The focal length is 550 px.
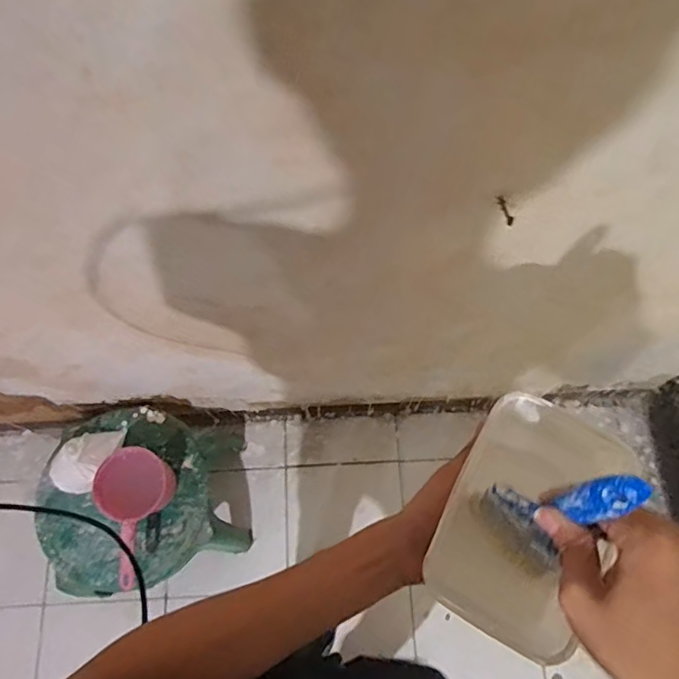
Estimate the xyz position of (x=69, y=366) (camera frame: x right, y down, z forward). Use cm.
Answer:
(-49.2, 4.9, 100.0)

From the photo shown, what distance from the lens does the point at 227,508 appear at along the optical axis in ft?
4.677

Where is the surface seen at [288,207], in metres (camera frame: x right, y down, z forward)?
(-0.048, -0.125, 0.522)

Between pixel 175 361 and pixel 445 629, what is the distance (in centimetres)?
94.3

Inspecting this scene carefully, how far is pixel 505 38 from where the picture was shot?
1.129 feet

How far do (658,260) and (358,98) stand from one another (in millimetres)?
507

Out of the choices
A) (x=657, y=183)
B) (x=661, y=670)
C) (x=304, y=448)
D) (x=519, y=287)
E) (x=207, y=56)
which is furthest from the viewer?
(x=304, y=448)

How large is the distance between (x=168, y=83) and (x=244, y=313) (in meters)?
0.466

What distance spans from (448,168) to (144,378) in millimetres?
834

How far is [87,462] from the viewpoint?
113.4 centimetres

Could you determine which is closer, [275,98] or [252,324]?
[275,98]

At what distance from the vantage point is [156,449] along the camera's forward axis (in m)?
1.228

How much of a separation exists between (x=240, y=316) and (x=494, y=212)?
41.3 cm

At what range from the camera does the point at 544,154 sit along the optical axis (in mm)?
467

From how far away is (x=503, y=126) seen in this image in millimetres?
428

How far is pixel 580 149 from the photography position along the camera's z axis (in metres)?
0.466

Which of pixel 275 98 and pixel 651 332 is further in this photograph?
pixel 651 332

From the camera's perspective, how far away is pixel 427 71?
361mm

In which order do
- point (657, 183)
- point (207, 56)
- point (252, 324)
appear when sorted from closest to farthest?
point (207, 56)
point (657, 183)
point (252, 324)

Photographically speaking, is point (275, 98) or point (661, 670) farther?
point (275, 98)

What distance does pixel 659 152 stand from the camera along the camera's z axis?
480 millimetres

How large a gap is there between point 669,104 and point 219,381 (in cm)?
95.8

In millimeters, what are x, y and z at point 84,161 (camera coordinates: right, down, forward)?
(-211, -147, 454)
